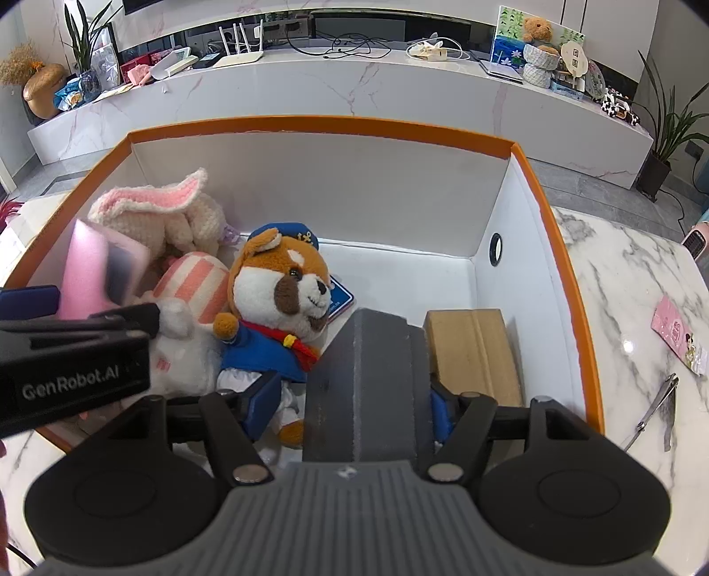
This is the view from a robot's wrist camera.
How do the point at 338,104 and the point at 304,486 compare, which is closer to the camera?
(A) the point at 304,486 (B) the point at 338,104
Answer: A
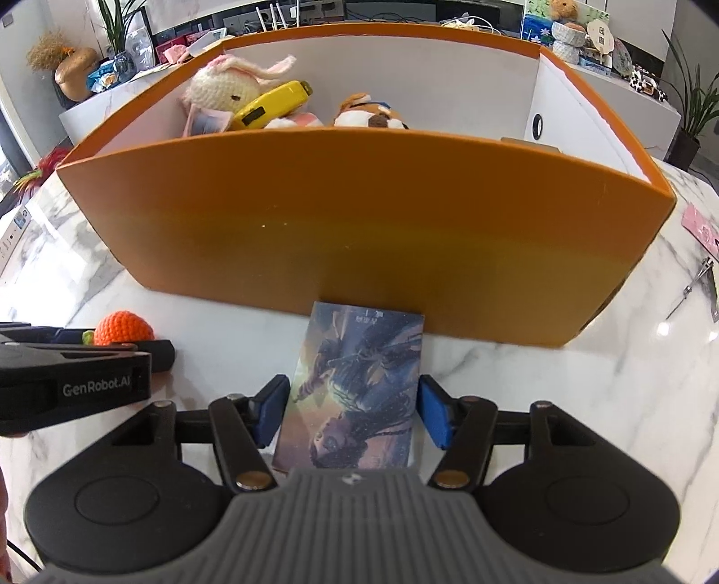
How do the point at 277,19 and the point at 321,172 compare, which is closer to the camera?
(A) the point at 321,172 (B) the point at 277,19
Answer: A
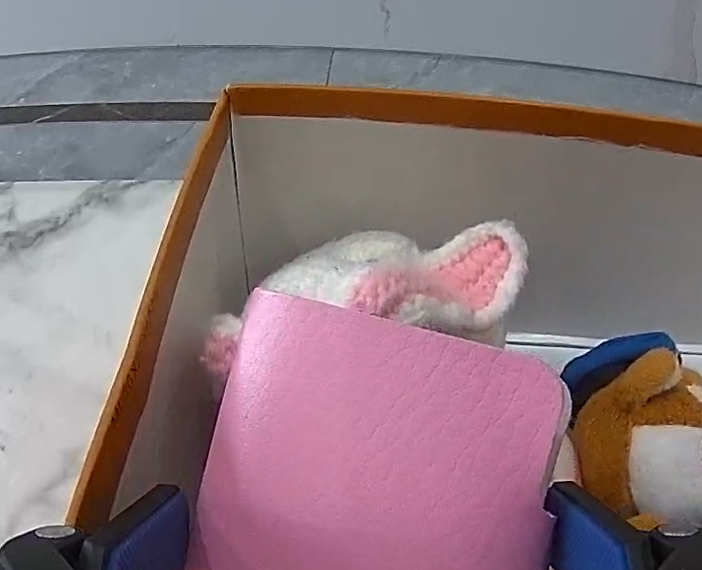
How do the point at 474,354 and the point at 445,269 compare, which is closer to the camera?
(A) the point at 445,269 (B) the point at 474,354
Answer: B
